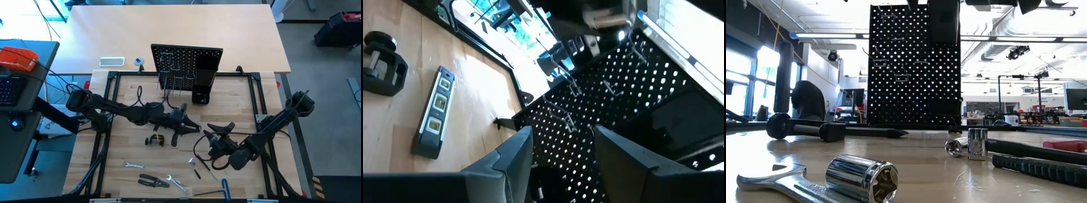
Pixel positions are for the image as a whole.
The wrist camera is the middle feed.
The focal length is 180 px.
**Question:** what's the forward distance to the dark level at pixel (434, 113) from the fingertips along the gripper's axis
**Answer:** 20.5 cm along the approach axis.

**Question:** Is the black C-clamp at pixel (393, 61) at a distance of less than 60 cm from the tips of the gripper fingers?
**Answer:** Yes

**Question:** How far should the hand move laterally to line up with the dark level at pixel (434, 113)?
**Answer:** That's 21.6 cm to the left.

